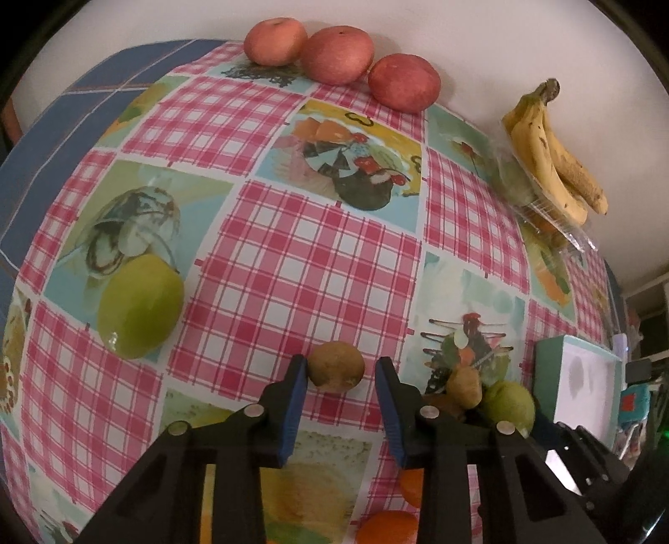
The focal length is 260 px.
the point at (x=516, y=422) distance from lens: 10.4 cm
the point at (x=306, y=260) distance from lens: 13.8 cm
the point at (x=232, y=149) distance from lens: 15.0 cm
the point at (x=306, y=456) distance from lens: 10.2 cm
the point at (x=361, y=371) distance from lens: 10.7 cm
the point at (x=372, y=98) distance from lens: 22.7 cm
